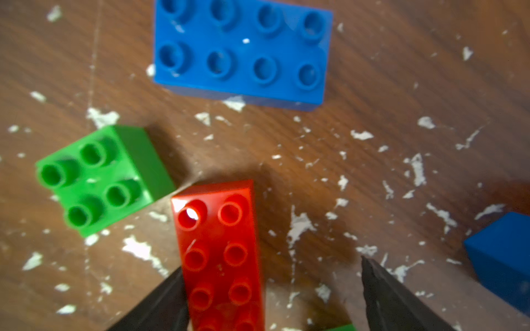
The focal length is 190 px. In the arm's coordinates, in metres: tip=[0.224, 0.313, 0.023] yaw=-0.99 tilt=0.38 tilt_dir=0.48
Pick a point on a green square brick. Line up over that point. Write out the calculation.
Green square brick: at (100, 178)
Going straight down, the gripper lands at: (274, 268)
Offset right in the picture: about -0.067 m
Offset up in the picture: about 0.049 m
Picture right, in the arm's axes = (cos(yaw), sin(yaw)) = (cos(-0.99), sin(-0.99)) = (0.549, -0.836)
Picture up, in the arm's axes = (-sin(yaw), cos(yaw)) = (0.836, 0.549)
Move = offset right * picture right + offset up * picture up = -0.067 * (0.549, -0.836) + 0.049 * (0.836, 0.549) = (0.004, 0.083) m
New position = tip + move = (0.224, 0.313) + (0.004, 0.083) = (0.228, 0.396) m
Distance to move = sqrt(0.004^2 + 0.083^2) = 0.083 m
Lined up before moving (within 0.02 m)? 0.083 >= 0.02, so no
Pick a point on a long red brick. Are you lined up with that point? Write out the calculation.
Long red brick: at (220, 258)
Going straight down, the gripper lands at: (274, 268)
Offset right in the picture: about -0.023 m
Offset up in the picture: about 0.018 m
Picture right, in the arm's axes = (cos(yaw), sin(yaw)) = (cos(-0.99), sin(-0.99)) = (0.549, -0.836)
Picture up, in the arm's axes = (-sin(yaw), cos(yaw)) = (0.836, 0.549)
Move = offset right * picture right + offset up * picture up = -0.023 * (0.549, -0.836) + 0.018 * (0.836, 0.549) = (0.002, 0.029) m
New position = tip + move = (0.224, 0.313) + (0.002, 0.029) = (0.226, 0.342) m
Distance to move = sqrt(0.002^2 + 0.029^2) = 0.029 m
Lined up (within 0.02 m)? 0.029 >= 0.02, so no
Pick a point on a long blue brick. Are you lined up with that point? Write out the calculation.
Long blue brick: at (243, 51)
Going straight down, the gripper lands at: (274, 268)
Offset right in the picture: about -0.013 m
Offset up in the picture: about 0.092 m
Picture right, in the arm's axes = (cos(yaw), sin(yaw)) = (cos(-0.99), sin(-0.99)) = (0.549, -0.836)
Picture up, in the arm's axes = (-sin(yaw), cos(yaw)) = (0.836, 0.549)
Move = offset right * picture right + offset up * picture up = -0.013 * (0.549, -0.836) + 0.092 * (0.836, 0.549) = (0.070, 0.061) m
New position = tip + move = (0.224, 0.313) + (0.070, 0.061) = (0.294, 0.374) m
Distance to move = sqrt(0.070^2 + 0.061^2) = 0.093 m
Lined up (within 0.02 m)? 0.093 >= 0.02, so no
